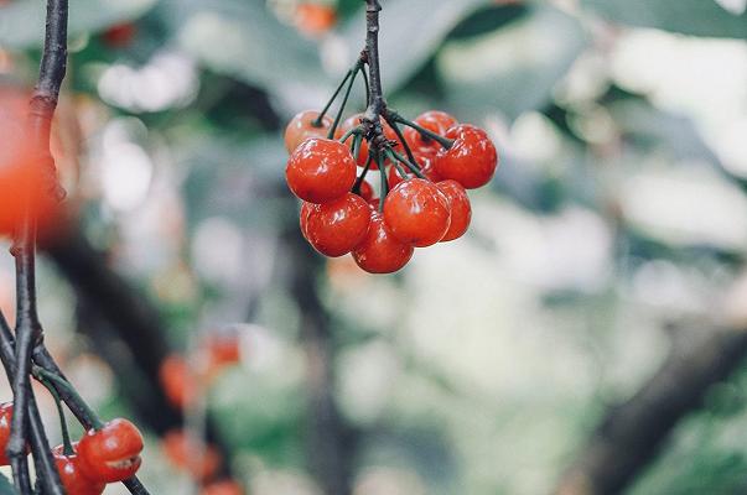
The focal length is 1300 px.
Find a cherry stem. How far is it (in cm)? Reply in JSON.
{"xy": [62, 418], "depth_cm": 27.5}
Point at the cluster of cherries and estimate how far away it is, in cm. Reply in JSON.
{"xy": [401, 192], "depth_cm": 29.9}
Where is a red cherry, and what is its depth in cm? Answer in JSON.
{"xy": [321, 171], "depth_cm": 29.5}
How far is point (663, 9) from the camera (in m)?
0.418
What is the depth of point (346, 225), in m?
0.303
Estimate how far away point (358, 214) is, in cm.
30.6
